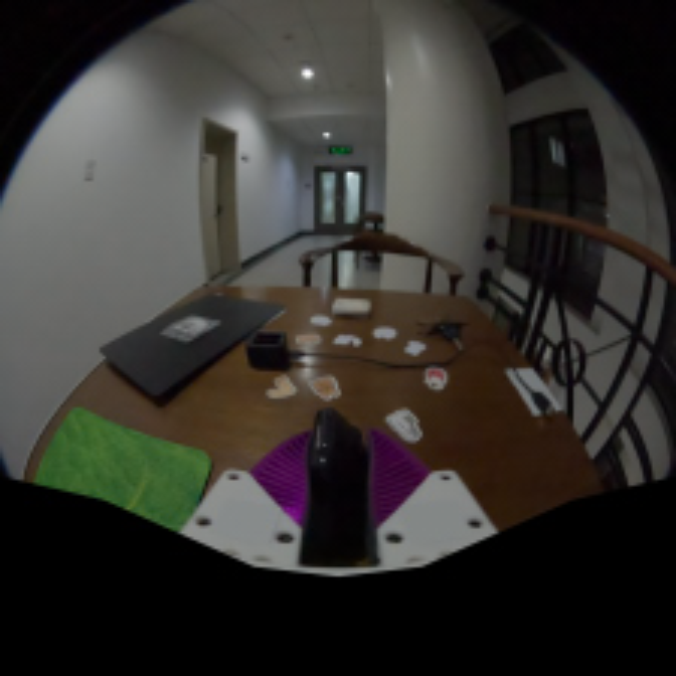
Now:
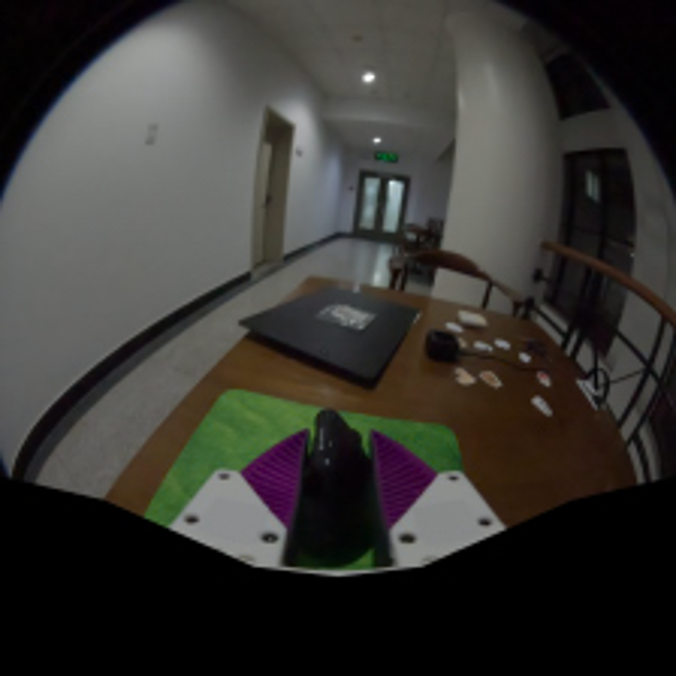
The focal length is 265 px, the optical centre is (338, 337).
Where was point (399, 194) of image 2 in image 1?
[357, 185]
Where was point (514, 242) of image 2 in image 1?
[457, 213]
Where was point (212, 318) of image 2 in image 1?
hidden
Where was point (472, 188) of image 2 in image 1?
[405, 163]
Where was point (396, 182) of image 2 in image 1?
[353, 173]
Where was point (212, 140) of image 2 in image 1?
[149, 163]
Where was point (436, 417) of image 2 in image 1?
[203, 441]
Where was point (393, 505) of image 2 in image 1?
on the gripper
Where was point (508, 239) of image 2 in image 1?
[450, 210]
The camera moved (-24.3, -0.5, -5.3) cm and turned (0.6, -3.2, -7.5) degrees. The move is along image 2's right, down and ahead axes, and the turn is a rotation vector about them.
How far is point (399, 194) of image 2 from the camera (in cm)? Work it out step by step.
Match in image 1: (357, 185)
Lens distortion: too large to triangulate
Estimated depth ~ 560.9 cm
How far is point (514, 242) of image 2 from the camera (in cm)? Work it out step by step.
Match in image 1: (457, 213)
Lens distortion: too large to triangulate
Estimated depth ~ 119.6 cm
